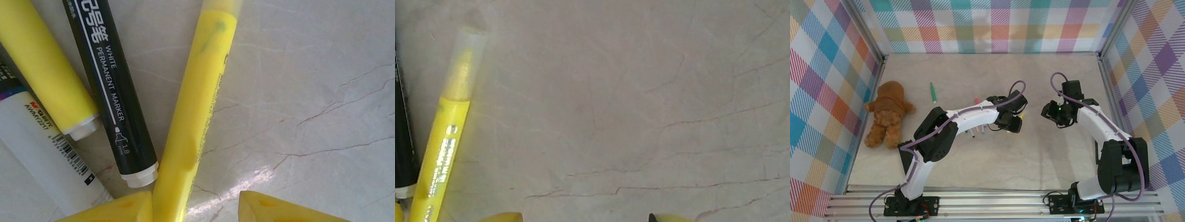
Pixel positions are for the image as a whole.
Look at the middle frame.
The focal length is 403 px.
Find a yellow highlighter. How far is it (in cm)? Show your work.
Location: (444, 132)
Endpoints: (431, 130), (461, 139)
Span in pixels = √((461 - 431)² + (139 - 130)²) = 31 px
Actual span ≈ 1.5 cm
Distance = focal length × actual span / span in pixels = 403 × 1.5 / 31 = 19.5 cm
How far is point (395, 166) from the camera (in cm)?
21.9
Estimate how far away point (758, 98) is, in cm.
14.7
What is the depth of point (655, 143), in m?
0.167
